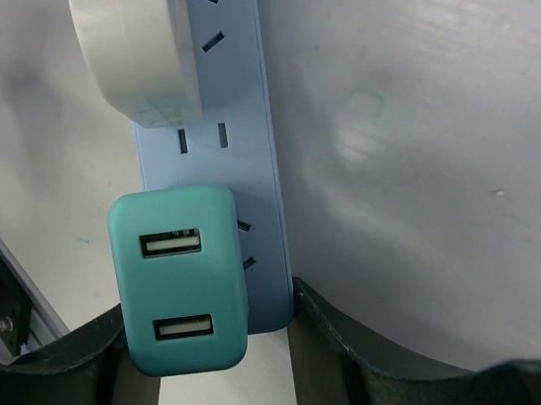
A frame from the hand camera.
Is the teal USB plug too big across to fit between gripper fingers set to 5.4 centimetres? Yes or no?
No.
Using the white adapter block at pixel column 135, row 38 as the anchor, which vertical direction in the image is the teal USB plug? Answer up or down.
down
